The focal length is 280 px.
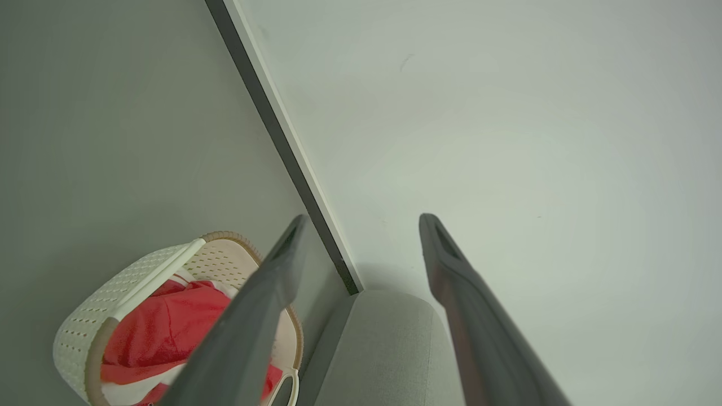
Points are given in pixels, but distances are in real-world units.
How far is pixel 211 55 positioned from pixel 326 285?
66.3cm

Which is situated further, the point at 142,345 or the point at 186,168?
the point at 186,168

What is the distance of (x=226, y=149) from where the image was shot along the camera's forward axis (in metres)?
0.575

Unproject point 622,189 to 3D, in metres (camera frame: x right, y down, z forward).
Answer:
(0.512, -0.047, 0.515)

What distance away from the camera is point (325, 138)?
0.663 m

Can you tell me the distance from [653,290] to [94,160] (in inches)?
43.46

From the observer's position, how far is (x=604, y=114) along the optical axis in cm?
46.7

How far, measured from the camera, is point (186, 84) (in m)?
0.505

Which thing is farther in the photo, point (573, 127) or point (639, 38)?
point (573, 127)

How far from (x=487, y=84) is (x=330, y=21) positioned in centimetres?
31.8

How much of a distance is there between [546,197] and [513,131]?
162 mm

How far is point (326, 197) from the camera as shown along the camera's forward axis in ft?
2.543

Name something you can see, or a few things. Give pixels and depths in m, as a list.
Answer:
- seat (389,344): 0.630 m
- basket (85,327): 0.251 m
- red clothing (164,327): 0.360 m

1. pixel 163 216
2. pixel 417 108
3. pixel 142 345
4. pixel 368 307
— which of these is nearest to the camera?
pixel 142 345

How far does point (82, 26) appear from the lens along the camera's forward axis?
0.356 meters

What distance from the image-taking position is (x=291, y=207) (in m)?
0.747

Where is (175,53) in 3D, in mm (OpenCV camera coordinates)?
(-338, -293, 486)

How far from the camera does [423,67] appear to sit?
1.715 feet
